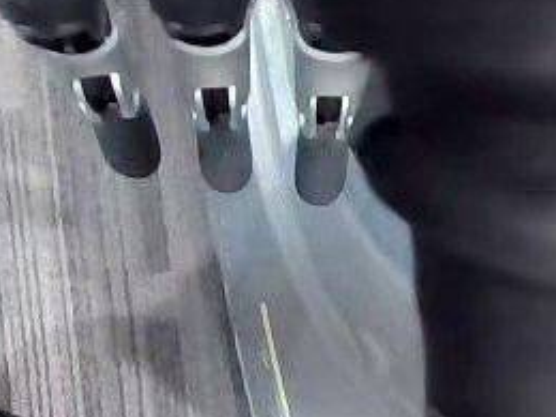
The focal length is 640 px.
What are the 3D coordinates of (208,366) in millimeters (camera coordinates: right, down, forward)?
(-66, 149, 594)

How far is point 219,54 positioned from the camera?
12.2cm

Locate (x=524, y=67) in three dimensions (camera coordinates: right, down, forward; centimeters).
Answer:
(1.9, -1.1, 5.1)

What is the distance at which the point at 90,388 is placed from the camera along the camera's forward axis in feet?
1.86

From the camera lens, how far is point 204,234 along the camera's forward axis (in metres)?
0.62

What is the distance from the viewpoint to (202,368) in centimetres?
59.2

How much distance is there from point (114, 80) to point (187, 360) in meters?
0.48

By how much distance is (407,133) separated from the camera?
0.203 feet

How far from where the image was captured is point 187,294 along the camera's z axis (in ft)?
1.97

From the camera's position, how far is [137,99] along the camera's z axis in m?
0.16

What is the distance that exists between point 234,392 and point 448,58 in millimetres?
575

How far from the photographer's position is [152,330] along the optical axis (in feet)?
1.93

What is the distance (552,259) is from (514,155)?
0.01 metres

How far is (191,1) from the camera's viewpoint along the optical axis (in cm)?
8.4

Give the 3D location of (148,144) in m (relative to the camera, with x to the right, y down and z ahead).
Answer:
(-0.041, -0.019, 0.207)

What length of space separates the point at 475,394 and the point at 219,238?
0.54 meters
